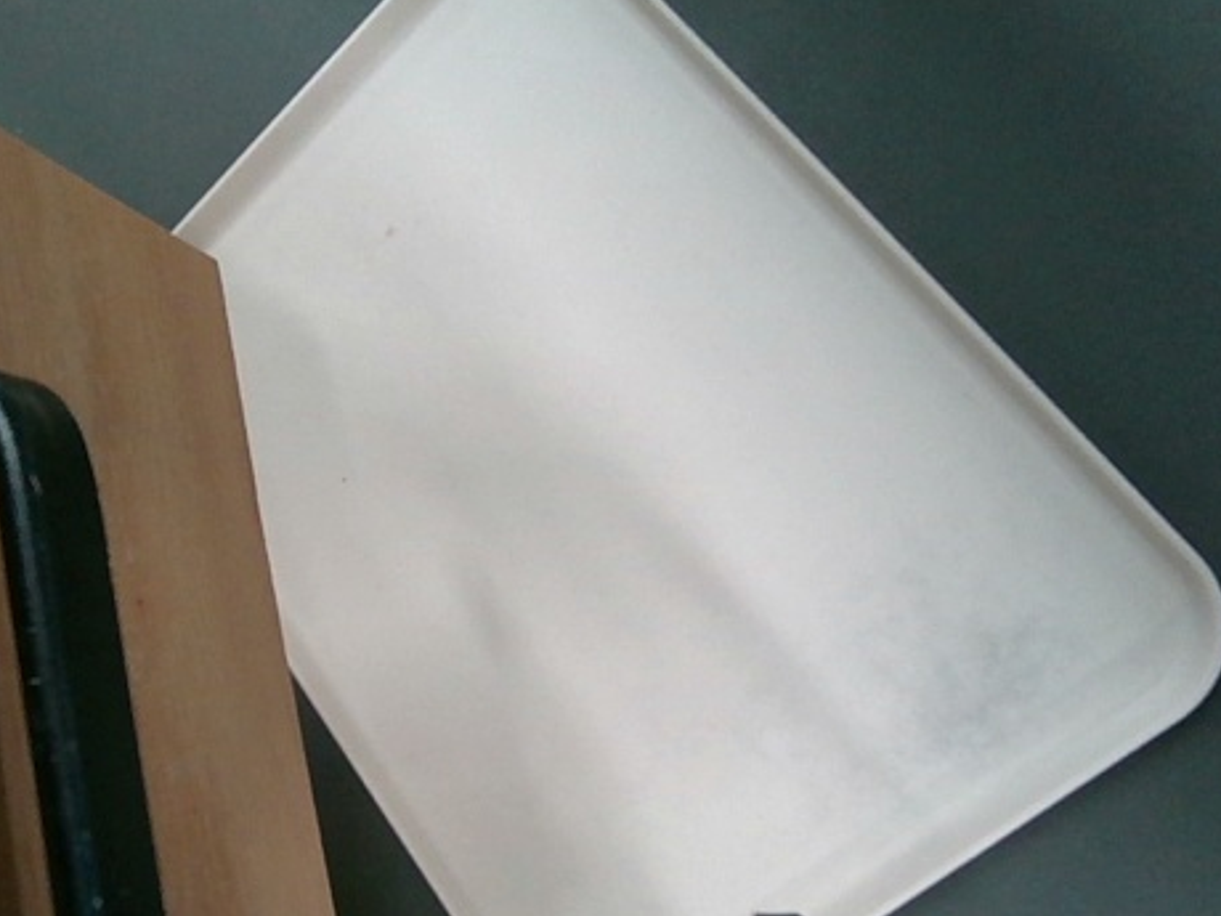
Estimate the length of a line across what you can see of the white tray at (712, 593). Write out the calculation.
Physical size ≈ 38.6 cm
Edges: (356, 33), (924, 886)
Apparent size = √((924 - 356)² + (886 - 33)²) = 1025 px
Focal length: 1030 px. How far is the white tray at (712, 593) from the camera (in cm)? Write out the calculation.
Distance from the camera = focal length × physical size / apparent size = 1030 × 38.6 / 1025 = 38.8 cm
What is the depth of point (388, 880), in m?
0.403
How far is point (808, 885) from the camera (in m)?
0.346
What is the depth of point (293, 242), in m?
0.429
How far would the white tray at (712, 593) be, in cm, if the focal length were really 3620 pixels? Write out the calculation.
Distance from the camera = focal length × physical size / apparent size = 3620 × 38.6 / 1025 = 136.3 cm
